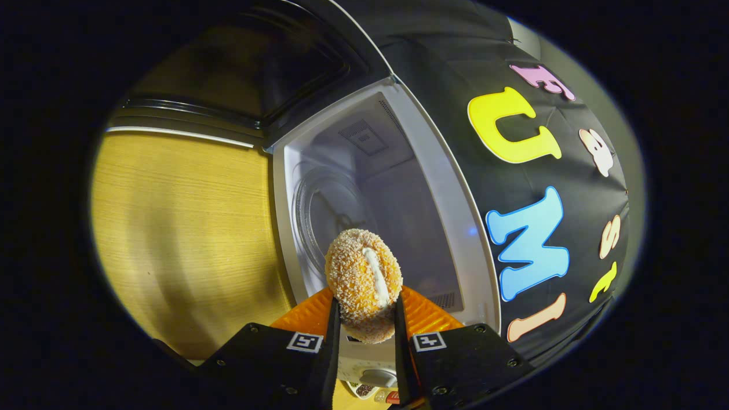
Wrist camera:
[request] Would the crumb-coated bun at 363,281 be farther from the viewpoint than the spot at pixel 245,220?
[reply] No.
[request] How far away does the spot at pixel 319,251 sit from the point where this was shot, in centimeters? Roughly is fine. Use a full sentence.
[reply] The spot at pixel 319,251 is at a depth of 22 centimeters.
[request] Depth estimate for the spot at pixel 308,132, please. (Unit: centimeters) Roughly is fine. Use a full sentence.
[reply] The z-distance from the camera to the spot at pixel 308,132 is 23 centimeters.
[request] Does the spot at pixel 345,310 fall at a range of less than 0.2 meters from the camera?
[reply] Yes.
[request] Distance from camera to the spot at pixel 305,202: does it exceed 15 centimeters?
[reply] Yes.
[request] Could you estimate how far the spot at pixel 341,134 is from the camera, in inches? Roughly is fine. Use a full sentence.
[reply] The spot at pixel 341,134 sits 10 inches from the camera.
